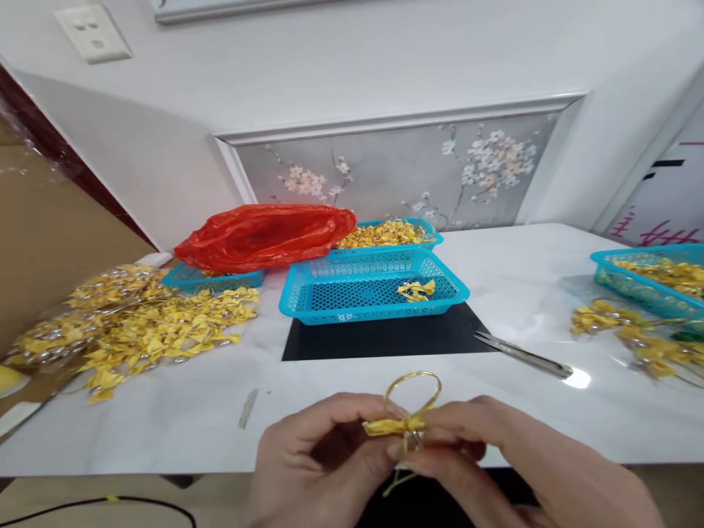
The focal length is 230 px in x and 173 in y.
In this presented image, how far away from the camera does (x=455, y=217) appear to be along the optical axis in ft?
2.242

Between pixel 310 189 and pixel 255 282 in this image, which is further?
pixel 310 189

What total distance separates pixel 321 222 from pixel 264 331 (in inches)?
12.75

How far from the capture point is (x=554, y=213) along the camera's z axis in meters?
0.691

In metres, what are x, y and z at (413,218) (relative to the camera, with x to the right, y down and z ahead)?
(0.169, -0.169, 0.661)

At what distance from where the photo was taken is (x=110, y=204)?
1.915 feet

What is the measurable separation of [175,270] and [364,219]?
0.501 meters

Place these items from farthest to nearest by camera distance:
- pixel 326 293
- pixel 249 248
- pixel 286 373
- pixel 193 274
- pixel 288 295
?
pixel 249 248
pixel 193 274
pixel 326 293
pixel 288 295
pixel 286 373

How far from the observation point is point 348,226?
19.12 inches

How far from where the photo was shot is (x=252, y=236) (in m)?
0.657

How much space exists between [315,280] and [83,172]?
0.652m

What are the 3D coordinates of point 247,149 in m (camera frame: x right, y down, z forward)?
(-0.241, -0.351, 0.527)

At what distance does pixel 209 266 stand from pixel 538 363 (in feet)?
1.877

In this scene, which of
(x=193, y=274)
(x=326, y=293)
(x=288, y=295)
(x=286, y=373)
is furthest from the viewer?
(x=193, y=274)

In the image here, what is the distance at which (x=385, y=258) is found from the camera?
1.665 feet

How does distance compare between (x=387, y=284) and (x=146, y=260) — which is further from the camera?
(x=146, y=260)

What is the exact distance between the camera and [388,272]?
0.503 metres

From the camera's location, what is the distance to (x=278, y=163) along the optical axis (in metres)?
0.550

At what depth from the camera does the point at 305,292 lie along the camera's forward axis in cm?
45.5

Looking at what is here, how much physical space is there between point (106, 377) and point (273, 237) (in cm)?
47.1

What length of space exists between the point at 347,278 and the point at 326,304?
10.2 centimetres

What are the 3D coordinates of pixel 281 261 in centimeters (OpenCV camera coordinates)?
(-13.9, -0.6, 44.6)

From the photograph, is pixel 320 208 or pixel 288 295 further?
pixel 320 208
